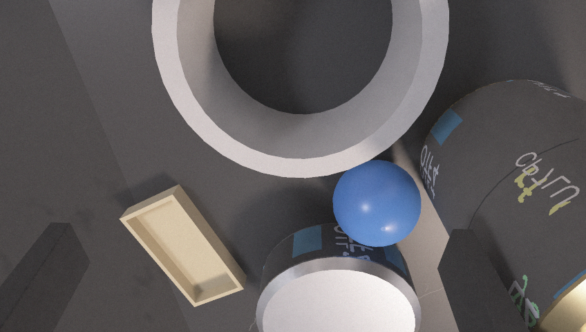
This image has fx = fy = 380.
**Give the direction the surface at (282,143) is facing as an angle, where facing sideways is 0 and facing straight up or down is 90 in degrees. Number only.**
0

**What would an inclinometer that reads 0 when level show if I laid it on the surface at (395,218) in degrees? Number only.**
21

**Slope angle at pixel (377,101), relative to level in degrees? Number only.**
90

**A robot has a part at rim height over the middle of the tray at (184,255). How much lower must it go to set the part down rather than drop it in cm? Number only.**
0.8

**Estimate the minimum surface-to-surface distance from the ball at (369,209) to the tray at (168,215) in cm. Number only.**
7.1

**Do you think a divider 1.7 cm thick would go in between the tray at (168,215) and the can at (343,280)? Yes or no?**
no

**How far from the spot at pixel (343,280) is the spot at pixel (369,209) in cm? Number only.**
4.2

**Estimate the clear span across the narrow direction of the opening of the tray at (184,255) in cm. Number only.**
3.0

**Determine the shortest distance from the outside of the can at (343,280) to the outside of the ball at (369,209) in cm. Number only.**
0.5

